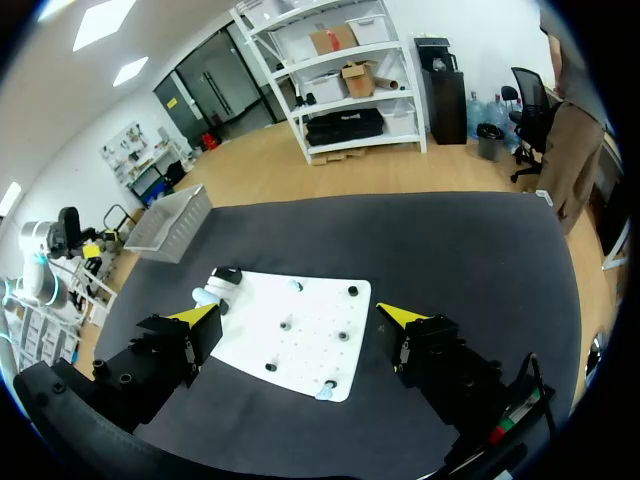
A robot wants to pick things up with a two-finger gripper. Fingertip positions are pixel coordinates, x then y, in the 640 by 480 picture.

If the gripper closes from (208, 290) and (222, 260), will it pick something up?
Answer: No

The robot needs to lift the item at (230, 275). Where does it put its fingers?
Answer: [[226, 288], [238, 264]]

